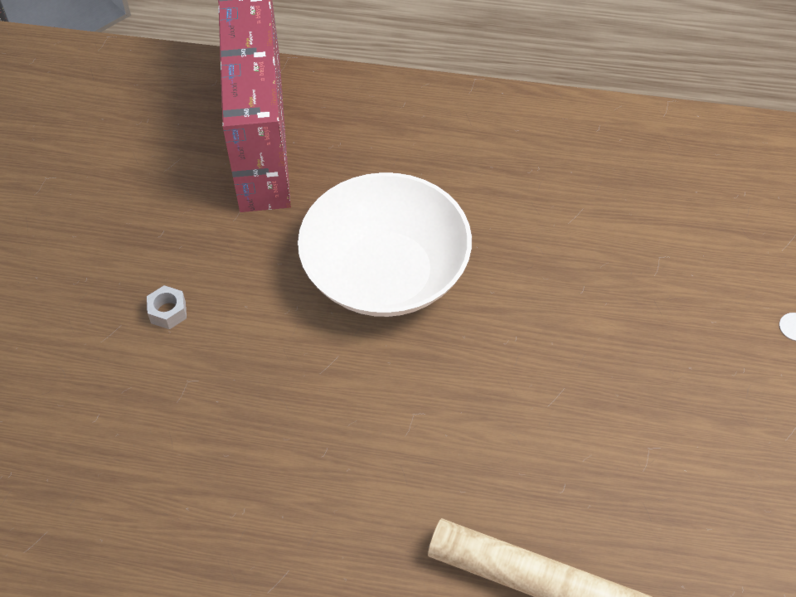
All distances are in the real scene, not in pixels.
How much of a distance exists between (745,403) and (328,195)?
32.9 centimetres

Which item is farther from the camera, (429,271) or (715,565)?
(429,271)

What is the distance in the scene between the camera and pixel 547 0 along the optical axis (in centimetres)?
195.9

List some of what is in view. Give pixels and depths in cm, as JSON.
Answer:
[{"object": "bowl", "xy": [385, 244], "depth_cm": 86.3}, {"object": "box", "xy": [253, 104], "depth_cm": 81.5}]

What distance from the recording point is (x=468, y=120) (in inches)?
36.86

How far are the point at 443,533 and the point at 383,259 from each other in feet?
0.75

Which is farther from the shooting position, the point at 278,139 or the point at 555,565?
the point at 278,139

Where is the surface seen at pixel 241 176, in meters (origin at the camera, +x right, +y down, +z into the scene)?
(-0.115, -0.090, 0.850)

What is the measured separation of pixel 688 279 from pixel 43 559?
1.599 ft

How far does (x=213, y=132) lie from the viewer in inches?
36.70

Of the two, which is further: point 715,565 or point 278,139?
point 278,139

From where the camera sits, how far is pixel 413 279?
84.5 centimetres

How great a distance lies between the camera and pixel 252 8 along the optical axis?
0.87 meters

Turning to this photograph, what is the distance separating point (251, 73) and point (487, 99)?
0.21 m

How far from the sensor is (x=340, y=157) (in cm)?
91.6

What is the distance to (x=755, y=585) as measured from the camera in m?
0.72

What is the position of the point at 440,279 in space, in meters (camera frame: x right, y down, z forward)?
(0.031, -0.014, 0.834)

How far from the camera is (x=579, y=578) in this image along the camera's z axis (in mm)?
696
